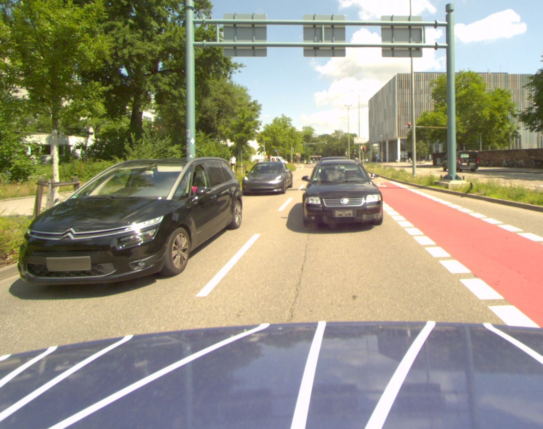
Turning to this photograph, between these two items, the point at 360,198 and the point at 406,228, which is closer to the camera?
the point at 360,198

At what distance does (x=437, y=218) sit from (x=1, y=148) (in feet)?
54.0

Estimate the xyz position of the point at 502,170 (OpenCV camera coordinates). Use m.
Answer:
(25.16, -4.58, 31.36)

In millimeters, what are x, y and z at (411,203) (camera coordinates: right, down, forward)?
(4674, -328, 10274)

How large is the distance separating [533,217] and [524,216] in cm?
22

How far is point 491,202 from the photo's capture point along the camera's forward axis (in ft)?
28.5

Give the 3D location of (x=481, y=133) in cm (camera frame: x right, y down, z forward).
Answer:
(3803, -1428, 5189)

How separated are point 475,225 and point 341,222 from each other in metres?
3.20

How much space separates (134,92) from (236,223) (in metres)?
19.5

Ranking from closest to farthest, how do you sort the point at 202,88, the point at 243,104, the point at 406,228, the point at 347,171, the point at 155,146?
the point at 406,228 < the point at 347,171 < the point at 155,146 < the point at 202,88 < the point at 243,104

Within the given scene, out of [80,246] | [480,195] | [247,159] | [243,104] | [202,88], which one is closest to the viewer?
[80,246]

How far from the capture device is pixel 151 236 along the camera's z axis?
14.1 feet

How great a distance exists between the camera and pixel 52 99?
6866mm

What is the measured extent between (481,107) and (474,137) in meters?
9.61

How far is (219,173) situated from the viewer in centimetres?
700

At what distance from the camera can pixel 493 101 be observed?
4142 centimetres

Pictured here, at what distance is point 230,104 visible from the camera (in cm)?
3585

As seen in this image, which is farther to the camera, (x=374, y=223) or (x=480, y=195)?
(x=480, y=195)

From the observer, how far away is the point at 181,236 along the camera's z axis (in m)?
4.96

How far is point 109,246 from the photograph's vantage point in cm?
408

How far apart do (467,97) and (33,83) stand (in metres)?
55.4

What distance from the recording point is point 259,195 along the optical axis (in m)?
14.3

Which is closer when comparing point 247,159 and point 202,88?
point 202,88
